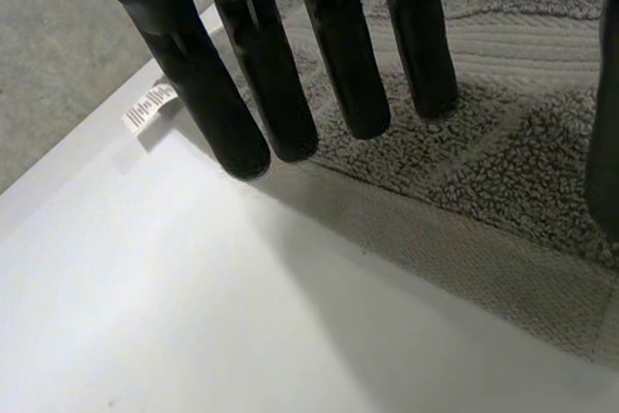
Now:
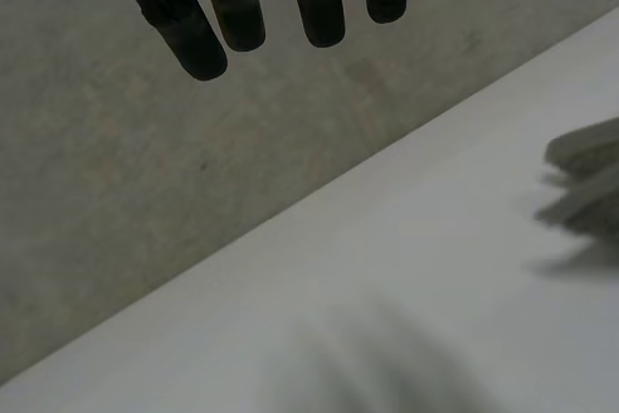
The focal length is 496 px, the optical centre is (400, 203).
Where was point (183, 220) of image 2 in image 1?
[90, 32]
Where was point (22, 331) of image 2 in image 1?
out of view
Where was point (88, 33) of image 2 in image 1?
out of view
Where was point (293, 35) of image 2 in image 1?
out of view
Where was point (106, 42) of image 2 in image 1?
out of view
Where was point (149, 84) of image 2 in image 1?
out of view
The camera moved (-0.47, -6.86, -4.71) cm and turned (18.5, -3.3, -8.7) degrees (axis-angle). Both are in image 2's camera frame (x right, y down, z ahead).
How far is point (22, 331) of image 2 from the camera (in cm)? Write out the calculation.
In image 1: out of view, so can't triangulate
Estimated depth ≈ 54.6 cm
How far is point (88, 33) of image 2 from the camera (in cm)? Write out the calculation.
In image 1: out of view, so can't triangulate
Estimated depth ≈ 52.3 cm
